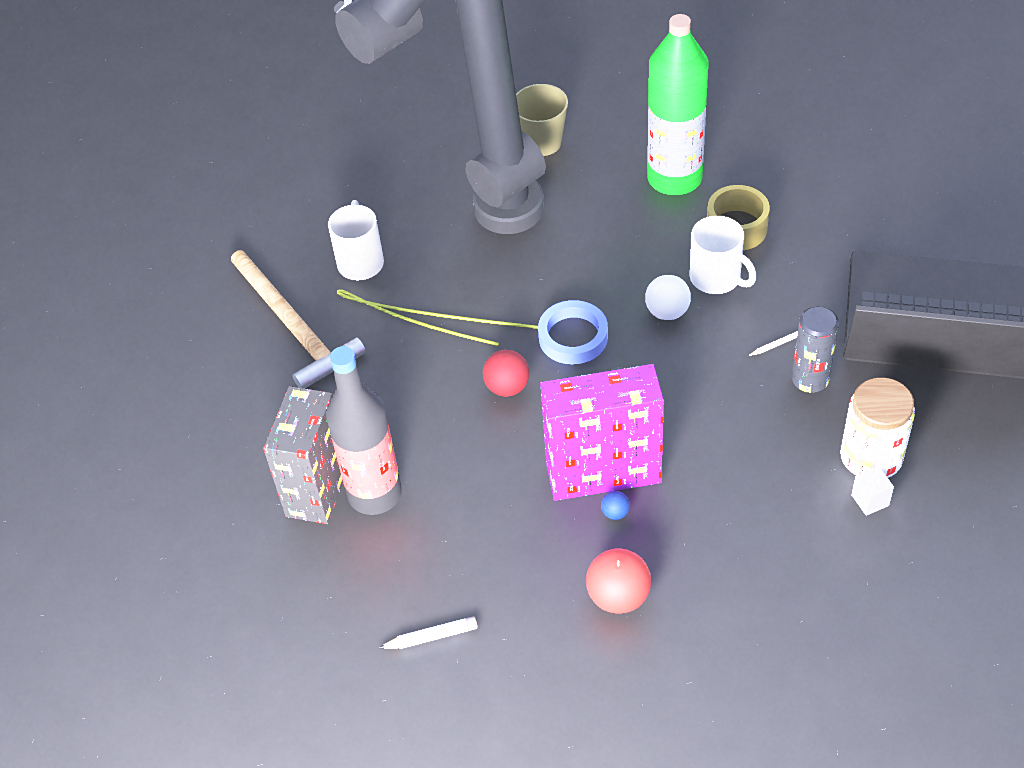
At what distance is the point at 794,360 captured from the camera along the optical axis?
2153mm

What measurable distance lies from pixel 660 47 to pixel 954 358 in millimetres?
618

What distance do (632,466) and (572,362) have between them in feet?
0.78

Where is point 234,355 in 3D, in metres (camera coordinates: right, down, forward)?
(-0.413, -0.042, 2.282)

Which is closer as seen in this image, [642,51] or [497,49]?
[497,49]

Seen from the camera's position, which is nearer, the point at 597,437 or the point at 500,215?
the point at 597,437

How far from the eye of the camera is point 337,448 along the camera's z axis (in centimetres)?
199.1

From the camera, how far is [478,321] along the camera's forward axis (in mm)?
2290

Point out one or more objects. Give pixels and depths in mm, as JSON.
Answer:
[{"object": "box", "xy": [603, 431], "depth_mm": 1981}, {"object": "jar", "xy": [878, 426], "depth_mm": 1984}]

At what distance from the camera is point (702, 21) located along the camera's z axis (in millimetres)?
2680

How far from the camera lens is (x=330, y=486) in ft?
6.81

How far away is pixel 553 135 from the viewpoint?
8.077 feet

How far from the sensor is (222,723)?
6.293 ft

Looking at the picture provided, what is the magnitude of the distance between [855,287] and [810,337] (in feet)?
0.77

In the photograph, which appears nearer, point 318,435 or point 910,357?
point 318,435

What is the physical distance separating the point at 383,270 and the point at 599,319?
0.36 m

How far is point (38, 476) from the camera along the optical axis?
2.17 meters

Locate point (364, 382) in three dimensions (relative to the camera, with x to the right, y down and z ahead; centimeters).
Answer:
(-21.5, -0.2, 223.6)
